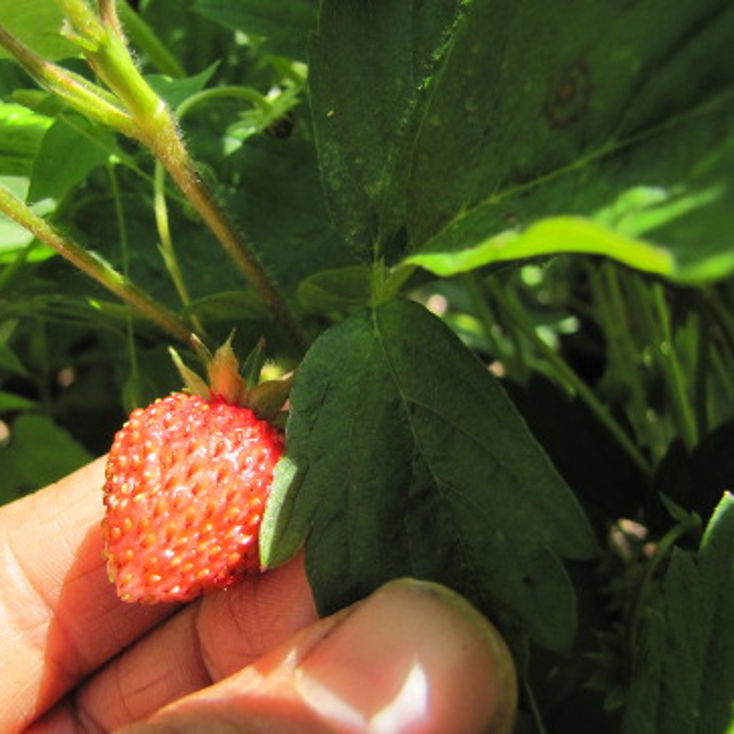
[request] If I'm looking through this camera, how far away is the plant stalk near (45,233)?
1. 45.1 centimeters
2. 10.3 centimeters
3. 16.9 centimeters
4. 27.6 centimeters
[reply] 3
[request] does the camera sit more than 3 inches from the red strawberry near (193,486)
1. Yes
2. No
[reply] 1
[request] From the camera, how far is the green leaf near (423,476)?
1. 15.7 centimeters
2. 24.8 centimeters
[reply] 1
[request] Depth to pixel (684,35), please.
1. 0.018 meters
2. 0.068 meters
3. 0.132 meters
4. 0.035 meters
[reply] 3
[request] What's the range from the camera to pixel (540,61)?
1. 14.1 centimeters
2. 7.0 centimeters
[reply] 1
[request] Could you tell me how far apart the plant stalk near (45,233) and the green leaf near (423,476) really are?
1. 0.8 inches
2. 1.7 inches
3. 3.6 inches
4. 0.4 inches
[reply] 2
